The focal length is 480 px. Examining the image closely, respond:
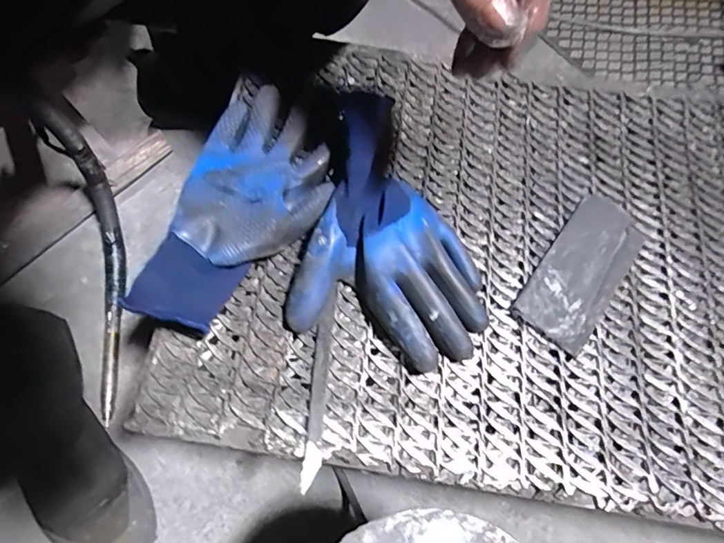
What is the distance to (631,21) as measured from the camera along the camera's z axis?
76.1cm

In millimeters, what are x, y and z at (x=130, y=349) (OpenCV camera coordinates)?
(-270, 90, 562)

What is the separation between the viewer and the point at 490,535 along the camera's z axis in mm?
282

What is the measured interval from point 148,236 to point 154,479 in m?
0.291

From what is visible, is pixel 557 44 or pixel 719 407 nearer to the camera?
pixel 719 407

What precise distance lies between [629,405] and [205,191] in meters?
0.359

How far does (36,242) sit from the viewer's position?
60.8cm

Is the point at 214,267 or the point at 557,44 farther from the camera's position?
the point at 557,44

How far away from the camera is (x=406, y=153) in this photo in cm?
44.3

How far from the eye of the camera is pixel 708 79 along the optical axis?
28.12 inches

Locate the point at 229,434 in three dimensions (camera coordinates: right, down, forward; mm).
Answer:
(-94, 115, 340)

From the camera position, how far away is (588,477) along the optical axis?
334mm

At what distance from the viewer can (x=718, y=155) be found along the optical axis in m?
0.440

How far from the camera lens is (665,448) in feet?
1.129

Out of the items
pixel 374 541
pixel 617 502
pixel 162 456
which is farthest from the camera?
pixel 162 456

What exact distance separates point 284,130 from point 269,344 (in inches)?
7.07

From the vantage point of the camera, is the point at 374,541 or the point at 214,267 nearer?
the point at 374,541

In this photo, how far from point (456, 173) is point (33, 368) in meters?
0.401

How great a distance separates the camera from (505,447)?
34.0cm

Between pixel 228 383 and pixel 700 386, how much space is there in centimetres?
35.2

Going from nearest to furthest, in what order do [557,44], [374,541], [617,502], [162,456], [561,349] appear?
1. [374,541]
2. [617,502]
3. [561,349]
4. [162,456]
5. [557,44]

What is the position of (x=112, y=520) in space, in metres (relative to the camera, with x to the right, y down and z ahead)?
(-0.239, 0.239, 0.463)

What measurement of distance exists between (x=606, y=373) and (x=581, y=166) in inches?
7.39
